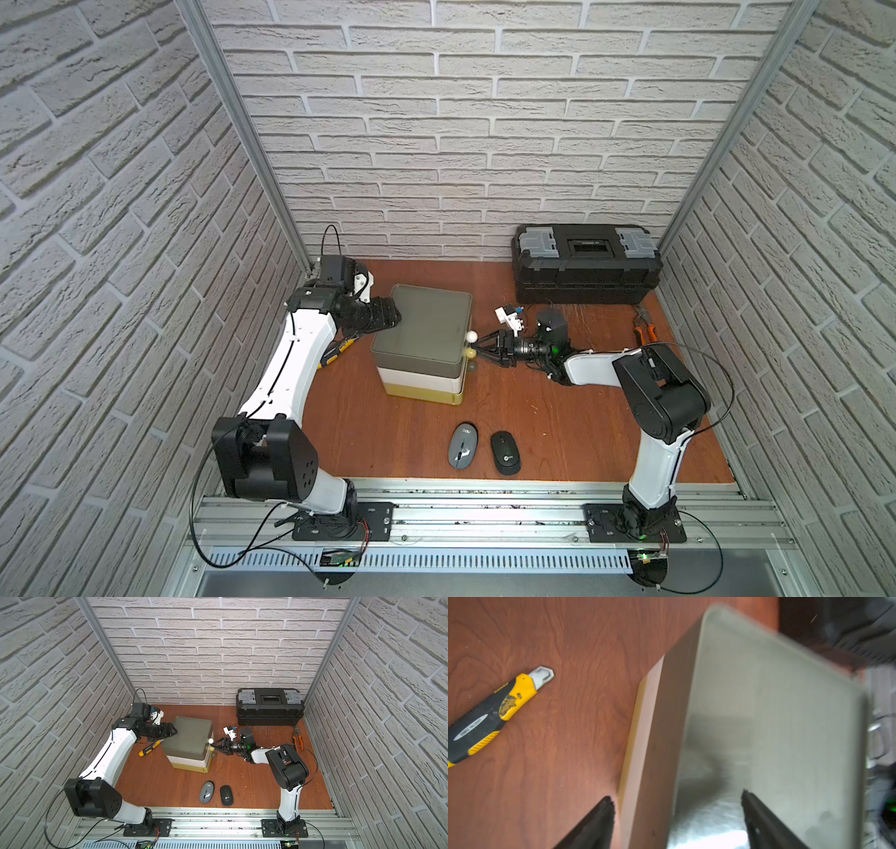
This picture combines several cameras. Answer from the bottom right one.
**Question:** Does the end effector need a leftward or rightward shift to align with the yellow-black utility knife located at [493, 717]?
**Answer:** left

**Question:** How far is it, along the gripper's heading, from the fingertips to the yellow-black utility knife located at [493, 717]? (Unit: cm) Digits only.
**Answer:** 11.4

